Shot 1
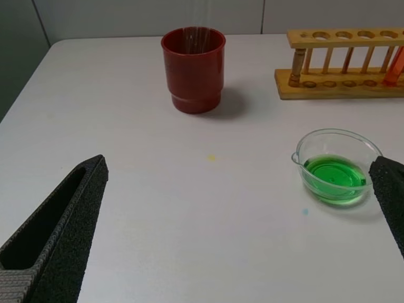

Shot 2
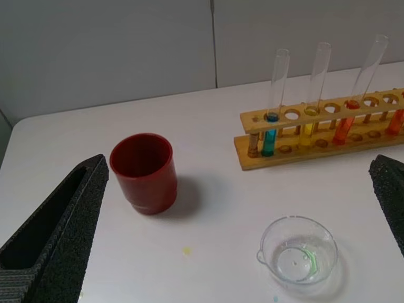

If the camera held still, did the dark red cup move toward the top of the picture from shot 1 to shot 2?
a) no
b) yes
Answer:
a
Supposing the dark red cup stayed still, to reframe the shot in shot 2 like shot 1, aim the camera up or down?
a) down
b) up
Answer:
a
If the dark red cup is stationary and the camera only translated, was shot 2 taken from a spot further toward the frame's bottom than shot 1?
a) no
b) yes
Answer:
a
